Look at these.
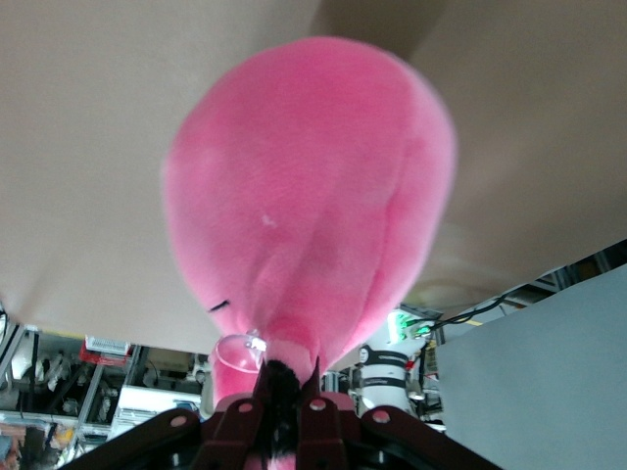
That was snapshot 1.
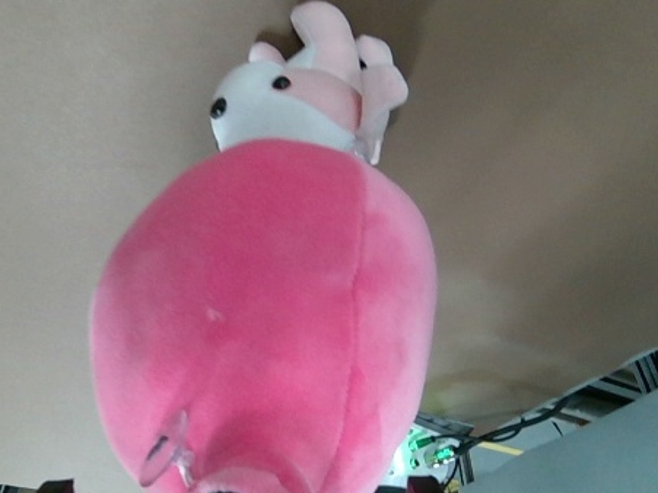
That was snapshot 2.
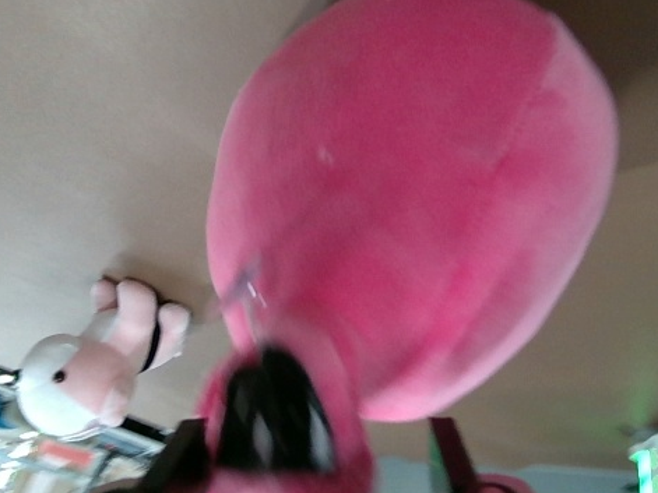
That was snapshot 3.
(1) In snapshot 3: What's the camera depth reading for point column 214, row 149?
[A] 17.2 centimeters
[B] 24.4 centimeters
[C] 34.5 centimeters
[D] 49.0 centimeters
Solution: [C]
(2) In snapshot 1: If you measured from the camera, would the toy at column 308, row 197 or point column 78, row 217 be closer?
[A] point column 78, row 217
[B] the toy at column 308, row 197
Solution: [B]
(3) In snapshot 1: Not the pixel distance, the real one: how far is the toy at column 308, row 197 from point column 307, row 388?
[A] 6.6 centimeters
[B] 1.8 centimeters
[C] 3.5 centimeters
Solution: [A]
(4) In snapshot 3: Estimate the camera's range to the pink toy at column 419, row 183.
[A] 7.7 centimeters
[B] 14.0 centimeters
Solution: [B]
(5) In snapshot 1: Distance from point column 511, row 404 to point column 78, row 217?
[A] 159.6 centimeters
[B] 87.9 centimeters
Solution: [A]
